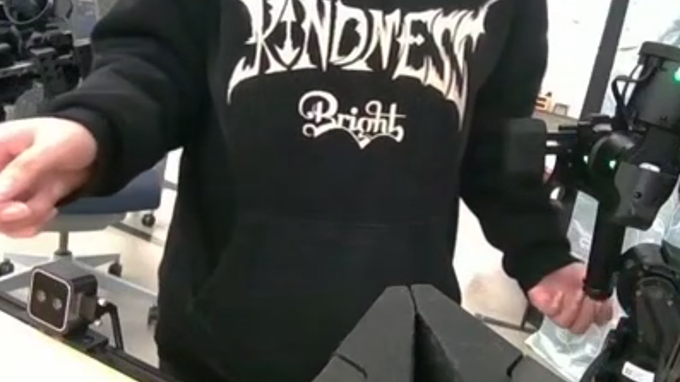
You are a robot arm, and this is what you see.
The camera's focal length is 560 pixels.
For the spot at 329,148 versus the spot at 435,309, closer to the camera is the spot at 435,309.
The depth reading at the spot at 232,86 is 19.3 inches.
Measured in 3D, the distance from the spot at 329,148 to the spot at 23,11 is 20.9 inches.
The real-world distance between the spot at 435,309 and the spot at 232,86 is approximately 16.9 inches.
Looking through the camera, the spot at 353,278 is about 19.6 inches away.
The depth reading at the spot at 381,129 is 19.1 inches.
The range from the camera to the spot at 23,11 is 29.6 inches.
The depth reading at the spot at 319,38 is 18.7 inches.
